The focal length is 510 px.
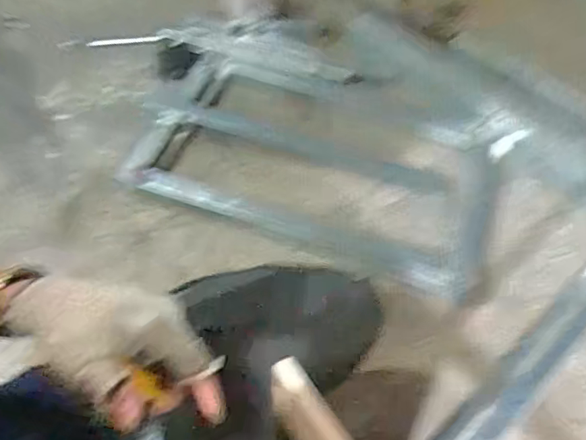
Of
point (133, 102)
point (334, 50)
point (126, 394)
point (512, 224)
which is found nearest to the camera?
point (126, 394)

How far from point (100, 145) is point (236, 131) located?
269mm

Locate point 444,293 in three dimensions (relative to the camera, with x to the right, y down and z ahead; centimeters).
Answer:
(26.1, 12.6, 86.2)

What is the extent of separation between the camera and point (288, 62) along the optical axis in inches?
45.93

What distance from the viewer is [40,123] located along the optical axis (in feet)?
3.55

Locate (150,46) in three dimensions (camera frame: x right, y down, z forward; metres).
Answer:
(-0.320, -0.392, 1.170)

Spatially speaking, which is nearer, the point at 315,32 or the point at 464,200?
the point at 464,200

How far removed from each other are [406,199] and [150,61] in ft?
2.18

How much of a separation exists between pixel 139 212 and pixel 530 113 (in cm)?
79.1

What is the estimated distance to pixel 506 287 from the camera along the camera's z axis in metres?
0.88

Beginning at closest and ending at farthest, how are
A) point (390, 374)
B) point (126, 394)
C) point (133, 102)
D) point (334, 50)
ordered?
point (126, 394) < point (390, 374) < point (133, 102) < point (334, 50)

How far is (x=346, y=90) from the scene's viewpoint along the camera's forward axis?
1.13 metres

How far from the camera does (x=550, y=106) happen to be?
39.24 inches

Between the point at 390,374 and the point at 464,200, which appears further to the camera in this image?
the point at 464,200

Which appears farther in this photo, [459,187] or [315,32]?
[315,32]

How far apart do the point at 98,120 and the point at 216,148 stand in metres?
0.26

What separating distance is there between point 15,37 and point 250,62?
58.6 cm

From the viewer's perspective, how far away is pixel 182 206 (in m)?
0.95

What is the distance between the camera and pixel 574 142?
96.7cm

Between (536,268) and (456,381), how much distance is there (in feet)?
0.87

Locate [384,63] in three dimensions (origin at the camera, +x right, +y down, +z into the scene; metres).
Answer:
(0.216, -0.368, 1.188)

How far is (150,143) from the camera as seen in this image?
1007 mm

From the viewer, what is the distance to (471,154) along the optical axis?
1029mm
